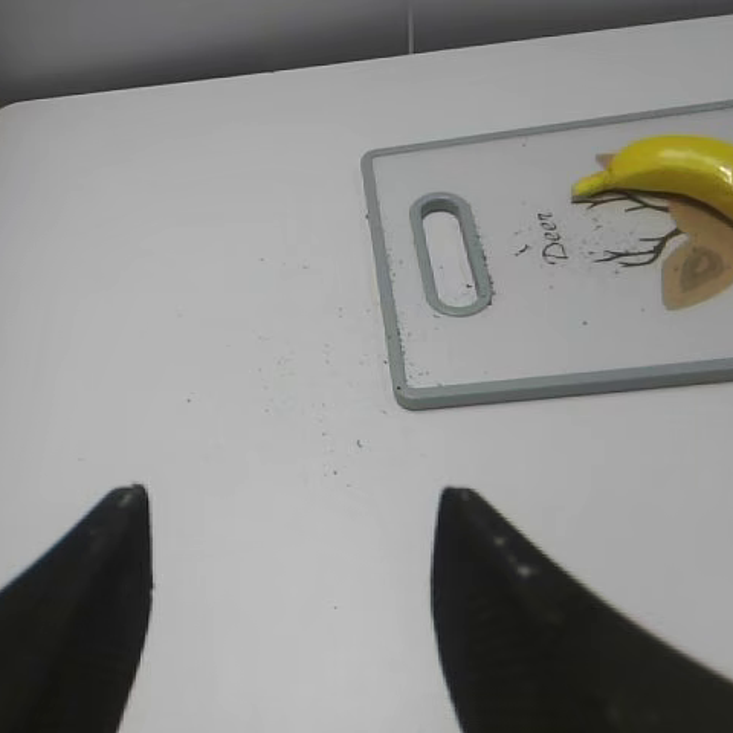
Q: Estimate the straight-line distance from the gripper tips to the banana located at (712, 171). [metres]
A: Something like 0.445m.
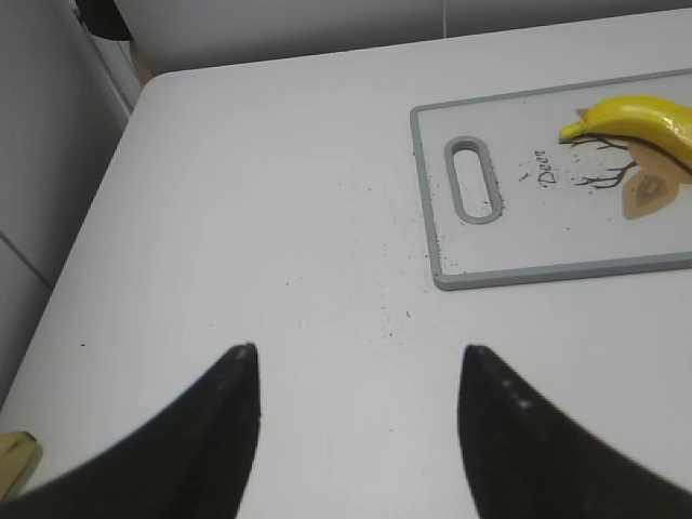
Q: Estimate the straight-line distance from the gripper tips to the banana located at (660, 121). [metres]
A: Something like 0.444m.
